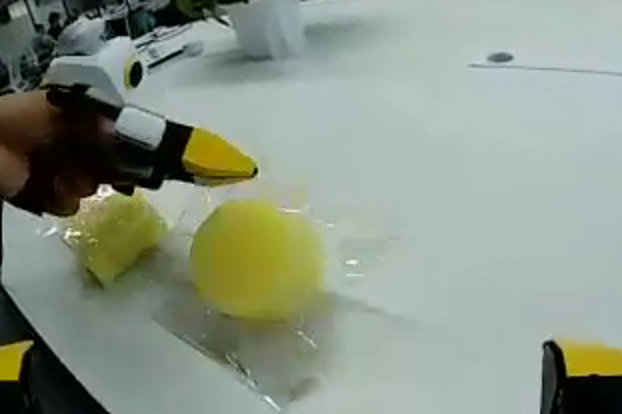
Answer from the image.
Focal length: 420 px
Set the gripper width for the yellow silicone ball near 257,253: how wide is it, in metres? That'd be about 0.087 metres.
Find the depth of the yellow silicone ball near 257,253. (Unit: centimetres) The yellow silicone ball near 257,253 sits about 25.7 centimetres away.
